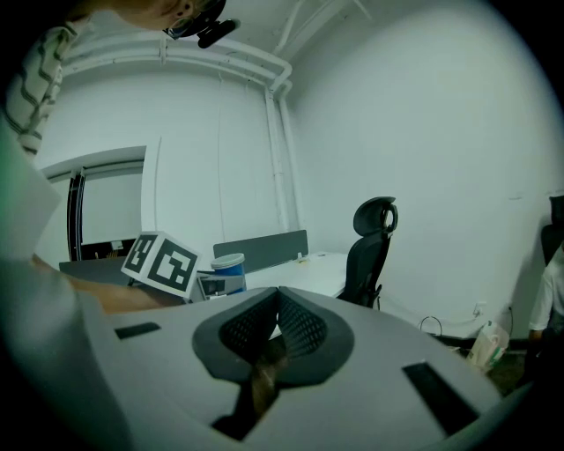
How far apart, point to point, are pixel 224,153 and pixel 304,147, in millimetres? Approx. 842 mm.
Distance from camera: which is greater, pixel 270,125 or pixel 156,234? Pixel 270,125.
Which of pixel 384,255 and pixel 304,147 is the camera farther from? Pixel 304,147.
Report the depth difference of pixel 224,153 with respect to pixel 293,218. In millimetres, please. Approx. -302 mm.
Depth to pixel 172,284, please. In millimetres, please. Approx. 124 mm.
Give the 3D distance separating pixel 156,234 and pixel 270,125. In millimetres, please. Approx. 1517 mm.
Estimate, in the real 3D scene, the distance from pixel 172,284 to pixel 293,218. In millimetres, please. Approx. 1212 mm.
